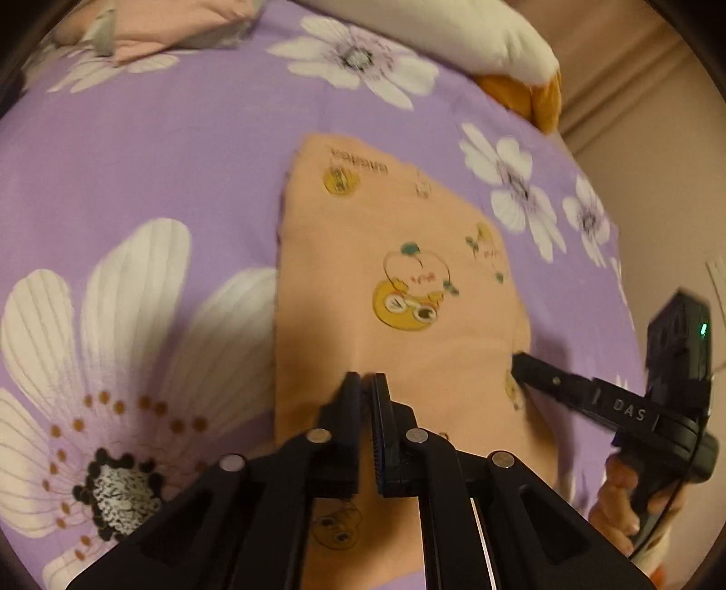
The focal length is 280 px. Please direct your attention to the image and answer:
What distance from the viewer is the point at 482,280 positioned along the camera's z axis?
0.18 metres

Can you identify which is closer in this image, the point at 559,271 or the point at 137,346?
the point at 137,346

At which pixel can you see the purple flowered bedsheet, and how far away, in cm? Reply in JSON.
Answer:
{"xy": [150, 150], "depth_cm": 14.2}

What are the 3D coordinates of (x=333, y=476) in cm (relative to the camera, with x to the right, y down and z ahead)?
(-0.8, 4.4, 6.7)

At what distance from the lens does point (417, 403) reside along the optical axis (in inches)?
5.13

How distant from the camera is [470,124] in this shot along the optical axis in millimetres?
382

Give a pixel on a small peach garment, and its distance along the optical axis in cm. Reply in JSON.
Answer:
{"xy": [399, 290], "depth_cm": 15.0}

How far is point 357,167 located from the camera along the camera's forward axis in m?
0.17

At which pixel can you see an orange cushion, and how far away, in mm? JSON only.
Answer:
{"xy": [531, 100], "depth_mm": 367}

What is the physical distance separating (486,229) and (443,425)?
6.22 inches

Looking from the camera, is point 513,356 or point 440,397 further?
point 513,356

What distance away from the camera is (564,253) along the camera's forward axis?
0.37 m

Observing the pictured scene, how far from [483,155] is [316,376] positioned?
0.41 meters

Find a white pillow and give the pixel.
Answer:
[458, 32]

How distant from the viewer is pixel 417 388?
133 mm

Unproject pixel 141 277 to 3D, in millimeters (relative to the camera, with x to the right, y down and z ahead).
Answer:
(-119, -19, 118)

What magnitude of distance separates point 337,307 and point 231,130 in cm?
18.2

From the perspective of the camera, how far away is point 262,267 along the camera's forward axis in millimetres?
150

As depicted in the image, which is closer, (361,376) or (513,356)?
(361,376)

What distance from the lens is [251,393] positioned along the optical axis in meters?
0.12

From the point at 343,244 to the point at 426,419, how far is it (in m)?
0.10
